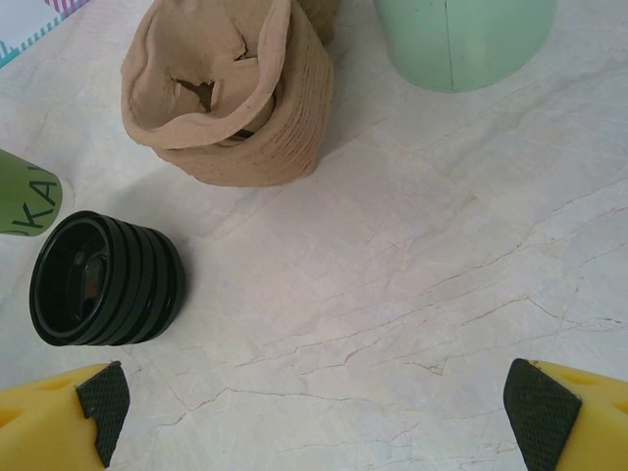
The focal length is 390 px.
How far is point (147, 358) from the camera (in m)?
0.304
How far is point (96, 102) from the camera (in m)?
0.400
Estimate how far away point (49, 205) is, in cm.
35.7
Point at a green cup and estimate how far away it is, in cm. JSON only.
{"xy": [31, 193], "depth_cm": 34.0}
